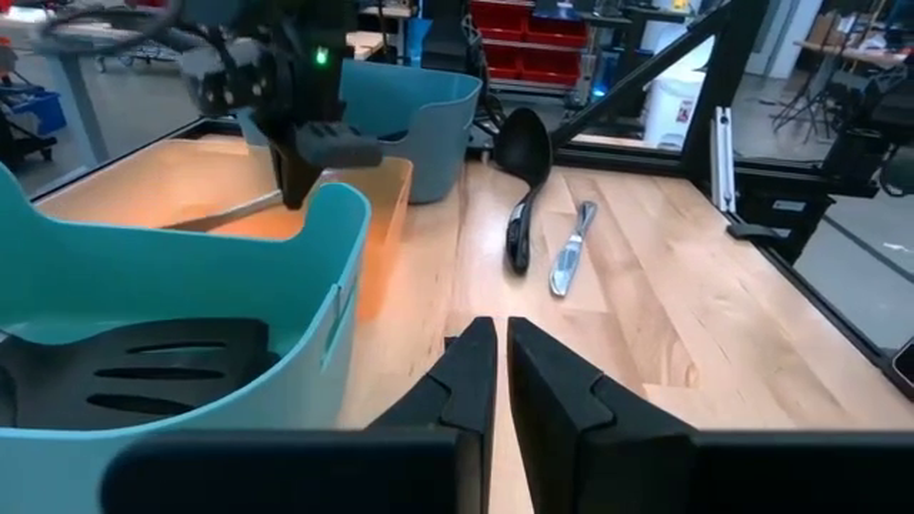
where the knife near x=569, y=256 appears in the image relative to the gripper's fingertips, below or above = Above
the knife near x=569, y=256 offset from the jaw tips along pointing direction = 32.4 centimeters
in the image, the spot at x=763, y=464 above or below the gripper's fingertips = Below
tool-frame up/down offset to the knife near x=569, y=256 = Down by 9.1 centimeters
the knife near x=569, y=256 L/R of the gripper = Right
